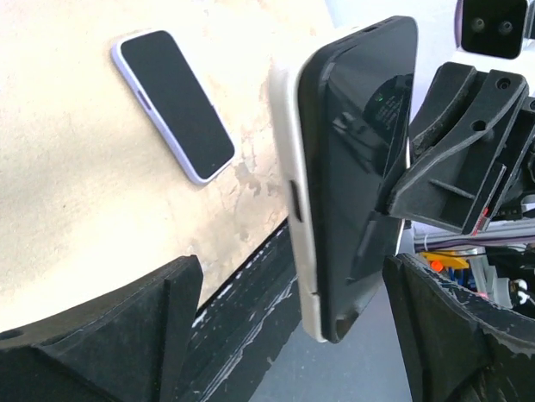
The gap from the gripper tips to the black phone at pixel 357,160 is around 4.7 cm.
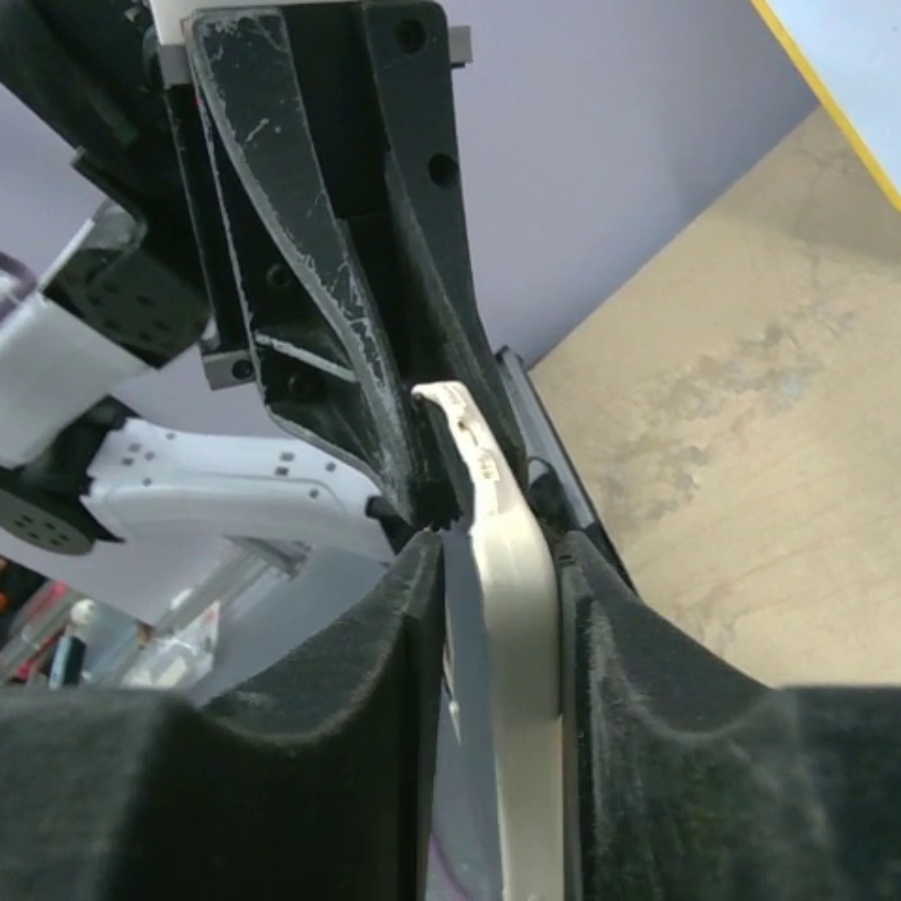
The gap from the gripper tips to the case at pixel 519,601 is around 2.9 cm.
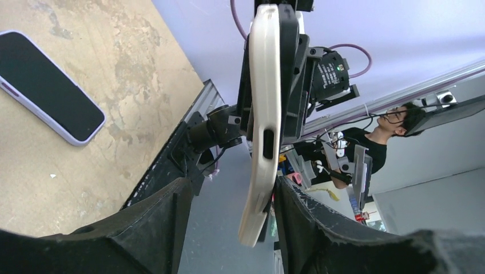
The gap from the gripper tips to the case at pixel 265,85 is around 6.6 cm.
